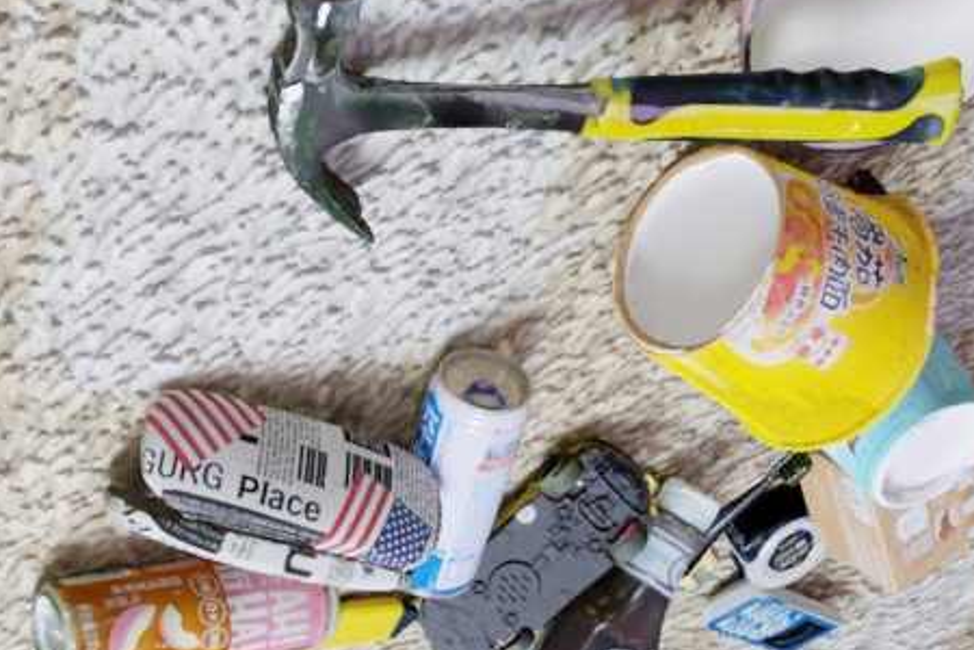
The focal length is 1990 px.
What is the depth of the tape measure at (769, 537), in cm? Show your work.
Edges: (758, 498), (800, 580)
Actual span ≈ 5.8 cm
Span in pixels = √((800 - 758)² + (580 - 498)²) = 92 px
Distance from the camera = focal length · actual span / span in pixels = 1990 · 5.8 / 92 = 125.5 cm
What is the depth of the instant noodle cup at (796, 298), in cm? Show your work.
Edges: (614, 297), (938, 297)
Actual span ≈ 16.1 cm
Span in pixels = 938 - 614 = 324 px
Distance from the camera = focal length · actual span / span in pixels = 1990 · 16.1 / 324 = 98.9 cm
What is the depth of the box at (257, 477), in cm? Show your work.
Edges: (139, 454), (438, 535)
Actual span ≈ 15.0 cm
Span in pixels = √((438 - 139)² + (535 - 454)²) = 310 px
Distance from the camera = focal length · actual span / span in pixels = 1990 · 15.0 / 310 = 96.3 cm
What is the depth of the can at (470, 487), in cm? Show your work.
Edges: (492, 349), (425, 596)
Actual span ≈ 13.3 cm
Span in pixels = √((492 - 425)² + (596 - 349)²) = 256 px
Distance from the camera = focal length · actual span / span in pixels = 1990 · 13.3 / 256 = 103.4 cm
